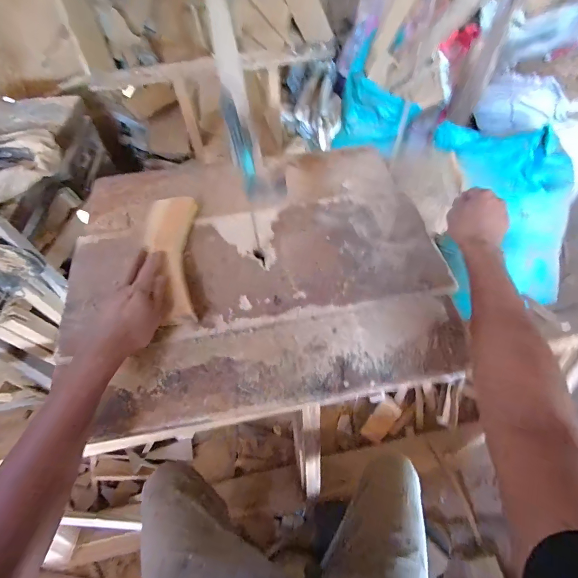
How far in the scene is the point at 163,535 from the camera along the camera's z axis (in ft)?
1.912

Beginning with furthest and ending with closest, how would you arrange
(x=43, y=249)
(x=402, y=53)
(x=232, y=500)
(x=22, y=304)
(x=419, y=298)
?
(x=402, y=53) > (x=232, y=500) > (x=43, y=249) > (x=22, y=304) > (x=419, y=298)

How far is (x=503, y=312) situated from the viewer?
411 mm

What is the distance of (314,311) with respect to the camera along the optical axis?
0.511m

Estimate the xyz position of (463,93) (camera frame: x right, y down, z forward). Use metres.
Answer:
(0.708, -0.791, 1.333)

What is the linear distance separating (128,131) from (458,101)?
1.488 metres

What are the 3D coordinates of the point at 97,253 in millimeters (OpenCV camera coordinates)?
(-332, -61, 569)

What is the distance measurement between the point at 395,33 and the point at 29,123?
147.2 cm

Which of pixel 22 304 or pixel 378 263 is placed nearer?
pixel 378 263

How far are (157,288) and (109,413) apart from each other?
0.177 m

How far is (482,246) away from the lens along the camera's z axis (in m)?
0.469

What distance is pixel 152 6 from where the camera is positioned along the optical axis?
1.614m

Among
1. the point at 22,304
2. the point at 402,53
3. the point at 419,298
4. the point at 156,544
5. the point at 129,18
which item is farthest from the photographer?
the point at 129,18

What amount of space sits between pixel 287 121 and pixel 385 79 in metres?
0.513

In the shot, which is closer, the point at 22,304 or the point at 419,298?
the point at 419,298

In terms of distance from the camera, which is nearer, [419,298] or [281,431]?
[419,298]

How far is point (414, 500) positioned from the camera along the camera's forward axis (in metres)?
0.643

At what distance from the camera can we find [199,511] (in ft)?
1.893

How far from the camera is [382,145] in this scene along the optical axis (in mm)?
1475

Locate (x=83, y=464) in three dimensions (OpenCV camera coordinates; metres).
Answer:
(-0.654, 0.559, 1.047)

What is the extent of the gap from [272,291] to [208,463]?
2.727 ft

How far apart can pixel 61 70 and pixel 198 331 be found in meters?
1.728

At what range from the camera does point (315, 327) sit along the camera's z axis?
1.642ft
